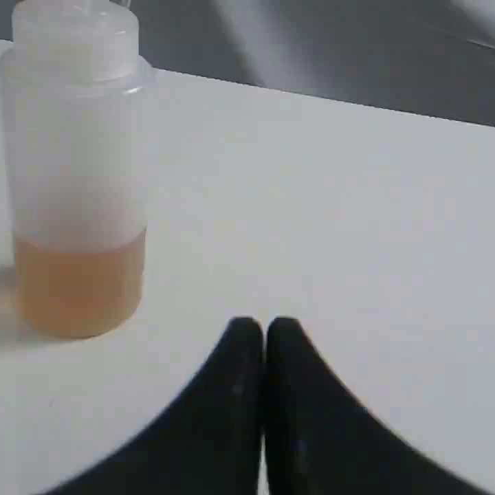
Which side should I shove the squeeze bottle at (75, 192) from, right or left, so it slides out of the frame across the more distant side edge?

left

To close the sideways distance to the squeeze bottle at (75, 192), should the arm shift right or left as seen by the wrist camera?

left

